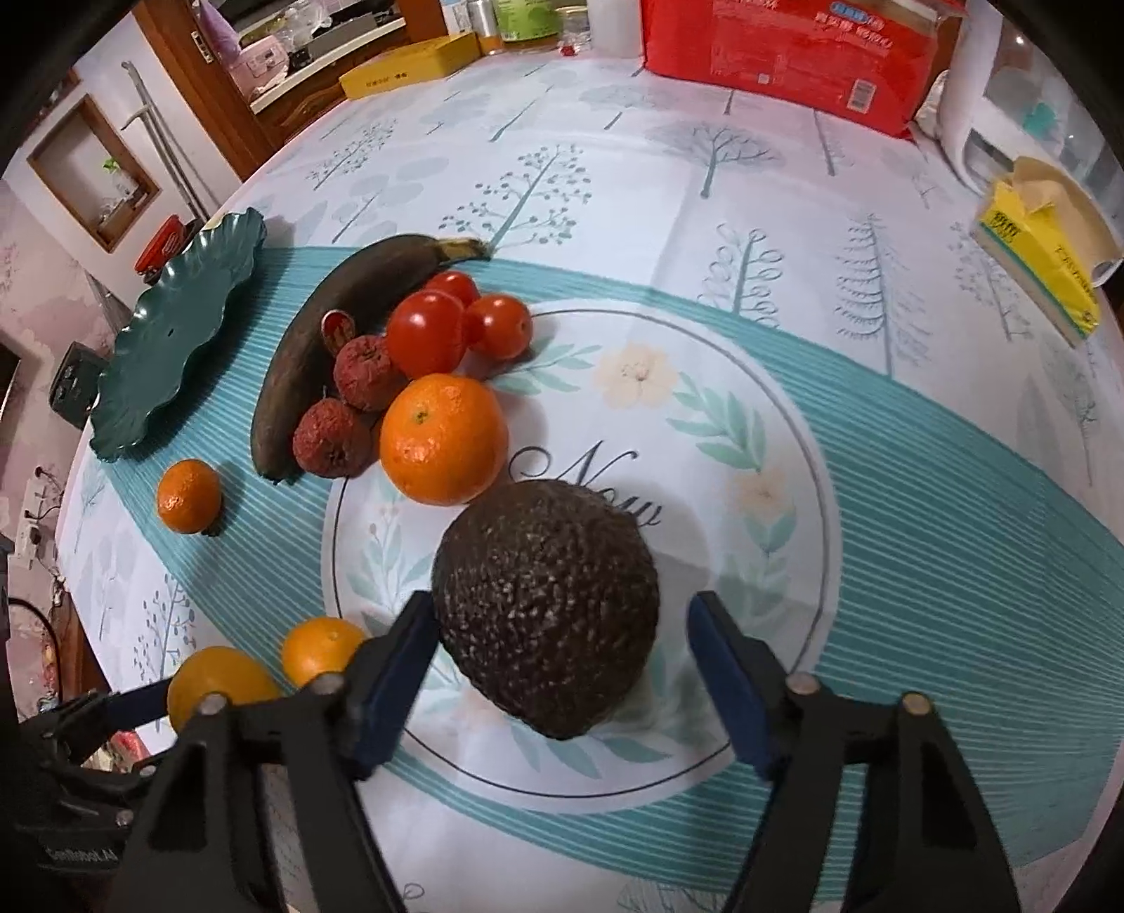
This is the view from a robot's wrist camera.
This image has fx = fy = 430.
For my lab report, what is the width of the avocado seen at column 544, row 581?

~5.9 centimeters

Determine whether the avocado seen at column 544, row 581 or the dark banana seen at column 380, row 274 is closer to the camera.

the avocado

